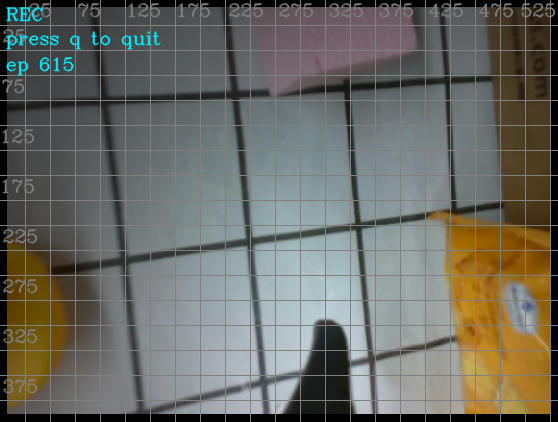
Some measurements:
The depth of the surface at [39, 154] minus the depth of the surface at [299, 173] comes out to -3.3 centimeters.
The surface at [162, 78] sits 22.2 centimeters from the camera.
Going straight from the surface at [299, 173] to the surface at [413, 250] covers 7.5 centimeters.
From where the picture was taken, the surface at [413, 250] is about 26.6 centimeters away.
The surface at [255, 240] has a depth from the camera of 24.0 centimeters.
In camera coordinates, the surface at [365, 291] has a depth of 26.0 centimeters.
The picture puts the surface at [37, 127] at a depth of 20.9 centimeters.
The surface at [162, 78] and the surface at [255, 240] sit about 8.4 centimeters from each other.
